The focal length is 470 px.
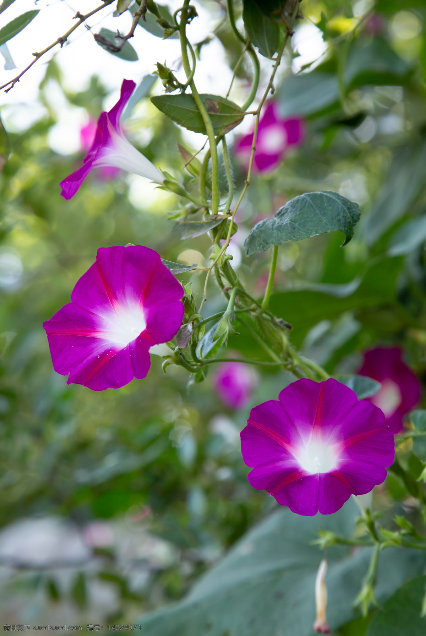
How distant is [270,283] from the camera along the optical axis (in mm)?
288

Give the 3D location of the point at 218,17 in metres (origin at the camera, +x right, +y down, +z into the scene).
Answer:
(0.01, -0.49, 0.76)

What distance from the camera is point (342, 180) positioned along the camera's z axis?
133cm

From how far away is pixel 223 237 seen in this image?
0.29 metres

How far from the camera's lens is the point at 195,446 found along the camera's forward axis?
39.8 inches

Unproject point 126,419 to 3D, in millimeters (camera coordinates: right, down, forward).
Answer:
(-330, 388, 1780)

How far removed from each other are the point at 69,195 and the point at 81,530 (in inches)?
39.4

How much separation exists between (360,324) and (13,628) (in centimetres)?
78

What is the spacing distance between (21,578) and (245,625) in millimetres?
1200

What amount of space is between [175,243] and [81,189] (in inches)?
17.4

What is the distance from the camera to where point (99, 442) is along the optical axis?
1.23 meters

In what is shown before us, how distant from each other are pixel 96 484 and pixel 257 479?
728 mm

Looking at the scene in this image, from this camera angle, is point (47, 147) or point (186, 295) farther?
point (47, 147)

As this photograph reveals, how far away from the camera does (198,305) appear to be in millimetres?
625

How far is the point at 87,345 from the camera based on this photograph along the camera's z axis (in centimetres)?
28

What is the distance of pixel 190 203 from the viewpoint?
0.32m

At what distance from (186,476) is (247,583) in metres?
0.54

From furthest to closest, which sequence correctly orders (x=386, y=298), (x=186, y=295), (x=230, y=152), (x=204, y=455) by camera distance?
(x=204, y=455) > (x=386, y=298) > (x=230, y=152) > (x=186, y=295)

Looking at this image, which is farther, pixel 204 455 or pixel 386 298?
pixel 204 455

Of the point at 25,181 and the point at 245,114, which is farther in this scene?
the point at 25,181

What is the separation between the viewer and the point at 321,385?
251 mm

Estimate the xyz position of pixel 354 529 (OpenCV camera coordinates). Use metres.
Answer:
(0.15, 0.23, 0.51)

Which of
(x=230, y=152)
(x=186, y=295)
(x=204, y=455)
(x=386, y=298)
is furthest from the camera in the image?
(x=204, y=455)
